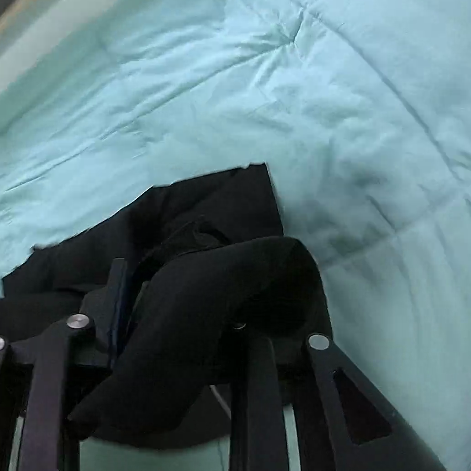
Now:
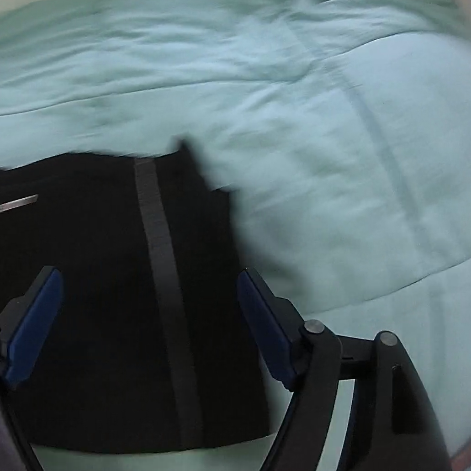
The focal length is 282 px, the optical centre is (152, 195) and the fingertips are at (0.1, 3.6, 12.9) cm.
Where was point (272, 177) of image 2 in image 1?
[295, 138]
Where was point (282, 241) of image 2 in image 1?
[320, 193]
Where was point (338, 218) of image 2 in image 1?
[362, 157]
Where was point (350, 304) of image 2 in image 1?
[394, 233]
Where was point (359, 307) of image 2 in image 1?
[403, 233]
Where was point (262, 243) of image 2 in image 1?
[303, 201]
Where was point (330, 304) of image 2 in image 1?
[376, 238]
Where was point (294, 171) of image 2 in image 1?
[312, 127]
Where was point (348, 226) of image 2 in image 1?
[373, 161]
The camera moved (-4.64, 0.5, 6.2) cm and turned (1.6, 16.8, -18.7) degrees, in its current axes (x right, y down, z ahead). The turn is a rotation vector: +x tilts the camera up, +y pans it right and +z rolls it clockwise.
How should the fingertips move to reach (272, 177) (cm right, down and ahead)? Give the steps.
Match in image 1: (295, 138)
Lens distortion: too large to triangulate
Depth ≈ 32.5 cm
Right of the camera ≈ 14.9 cm
Down from the camera ≈ -2.3 cm
From the fingertips = (right, down, depth) − fingertips = (14.9, -2.3, 32.5) − (0.1, 3.6, 12.9) = (14.8, -5.9, 19.6) cm
Would closing now pinch that exact spot? no
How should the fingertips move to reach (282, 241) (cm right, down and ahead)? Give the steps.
Match in image 1: (320, 193)
Lens distortion: too large to triangulate
Depth ≈ 29.0 cm
Right of the camera ≈ 14.6 cm
Down from the camera ≈ 5.1 cm
From the fingertips = (right, down, depth) − fingertips = (14.6, 5.1, 29.0) − (0.1, 3.6, 12.9) = (14.5, 1.5, 16.1) cm
Would closing now pinch that exact spot? no
